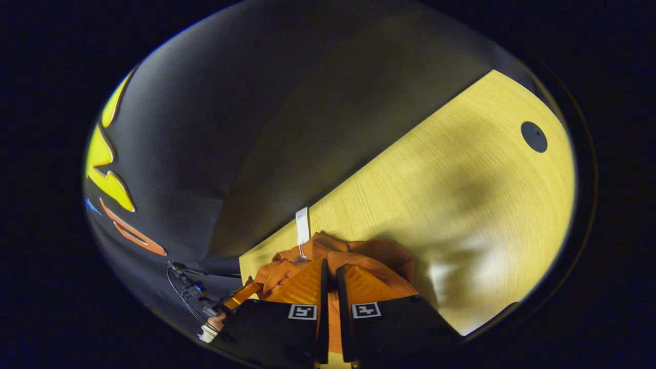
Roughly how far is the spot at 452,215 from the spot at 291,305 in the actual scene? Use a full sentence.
A straight line from the spot at 452,215 to the spot at 291,305 would be 242 mm long.

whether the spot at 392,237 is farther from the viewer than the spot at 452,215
yes

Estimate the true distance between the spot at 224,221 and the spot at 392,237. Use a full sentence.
The spot at 392,237 lies at a distance from the spot at 224,221 of about 325 mm.

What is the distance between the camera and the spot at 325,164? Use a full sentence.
The spot at 325,164 has a depth from the camera of 270 mm.

